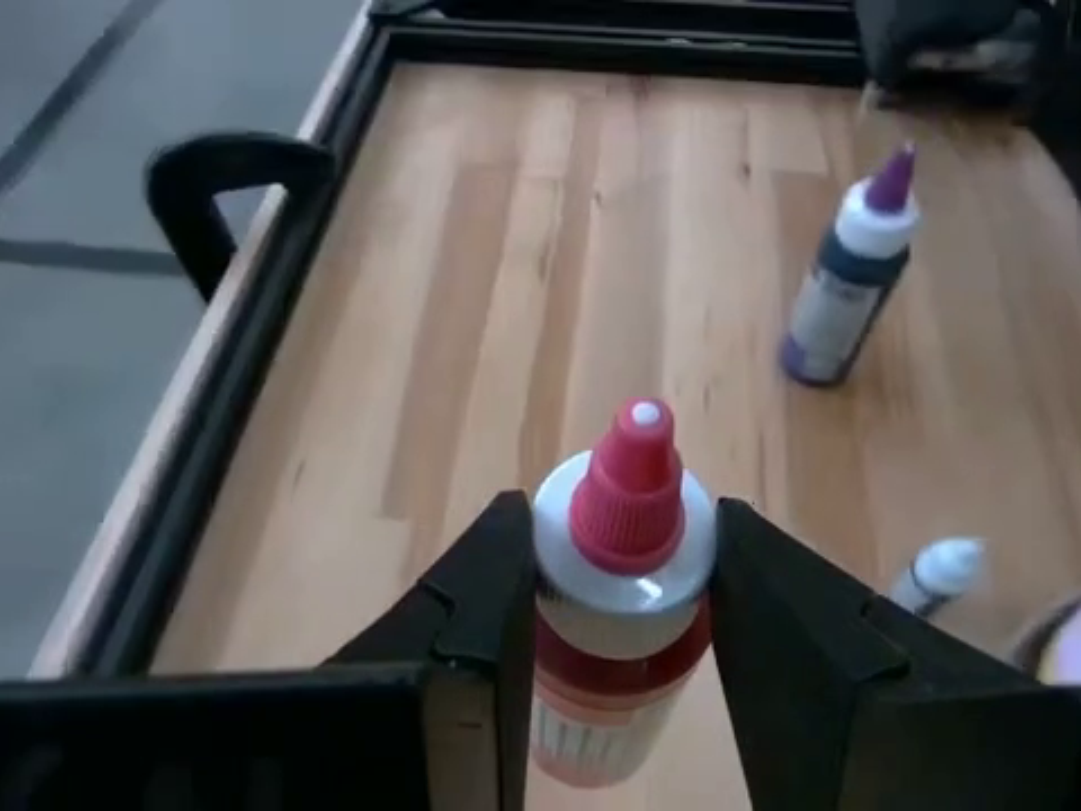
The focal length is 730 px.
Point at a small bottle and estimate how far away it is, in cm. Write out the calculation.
Location: (850, 282)
Edges: (819, 246), (894, 283)
Span in pixels = √((894 − 819)² + (283 − 246)²) = 84 px
Physical span ≈ 3.2 cm
Distance from the camera = focal length × physical span / span in pixels = 730 × 3.2 / 84 = 27.8 cm
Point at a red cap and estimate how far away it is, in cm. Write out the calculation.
Location: (624, 517)
Edges: (577, 486), (679, 486)
Span in pixels = 679 − 577 = 102 px
Physical span ≈ 1.3 cm
Distance from the camera = focal length × physical span / span in pixels = 730 × 1.3 / 102 = 9.3 cm
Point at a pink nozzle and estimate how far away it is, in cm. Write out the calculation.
Location: (890, 188)
Edges: (881, 213), (903, 147)
Span in pixels = √((903 − 881)² + (213 − 147)²) = 70 px
Physical span ≈ 2.3 cm
Distance from the camera = focal length × physical span / span in pixels = 730 × 2.3 / 70 = 24.0 cm
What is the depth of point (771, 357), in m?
0.348
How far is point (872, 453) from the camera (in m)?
0.319
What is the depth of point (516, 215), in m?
0.403
